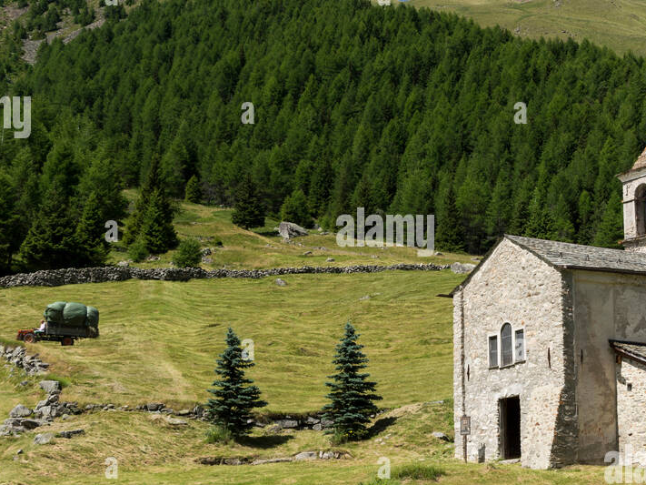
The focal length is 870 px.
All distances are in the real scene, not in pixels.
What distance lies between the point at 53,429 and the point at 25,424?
1508mm

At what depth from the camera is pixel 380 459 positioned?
35.7 m

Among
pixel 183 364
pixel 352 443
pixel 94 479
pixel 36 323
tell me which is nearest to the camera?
pixel 94 479

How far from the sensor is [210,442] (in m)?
39.3

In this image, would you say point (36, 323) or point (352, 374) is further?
point (36, 323)

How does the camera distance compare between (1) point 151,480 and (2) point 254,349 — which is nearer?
(1) point 151,480

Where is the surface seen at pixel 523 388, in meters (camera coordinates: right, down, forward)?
(7.91, 5.73, 33.77)

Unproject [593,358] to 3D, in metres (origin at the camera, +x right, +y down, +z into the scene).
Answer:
(10.23, 4.40, 32.27)

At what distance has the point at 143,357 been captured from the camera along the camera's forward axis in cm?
5100

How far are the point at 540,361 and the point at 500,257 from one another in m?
5.39

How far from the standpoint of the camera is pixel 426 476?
3084cm

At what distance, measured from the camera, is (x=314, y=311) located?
69128 mm

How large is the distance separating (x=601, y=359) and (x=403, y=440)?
412 inches

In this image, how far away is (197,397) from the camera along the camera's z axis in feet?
144

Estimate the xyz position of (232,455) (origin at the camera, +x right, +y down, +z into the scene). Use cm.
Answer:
(-385, 907, 3728)

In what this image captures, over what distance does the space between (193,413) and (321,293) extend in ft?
113

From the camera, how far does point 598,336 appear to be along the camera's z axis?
107 ft

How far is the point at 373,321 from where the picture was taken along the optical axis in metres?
64.7

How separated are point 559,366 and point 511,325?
376cm

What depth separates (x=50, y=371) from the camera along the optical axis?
4530cm

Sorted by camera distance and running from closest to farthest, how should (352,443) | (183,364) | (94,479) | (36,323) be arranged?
(94,479)
(352,443)
(183,364)
(36,323)

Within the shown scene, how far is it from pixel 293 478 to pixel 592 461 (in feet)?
36.3

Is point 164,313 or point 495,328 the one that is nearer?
point 495,328
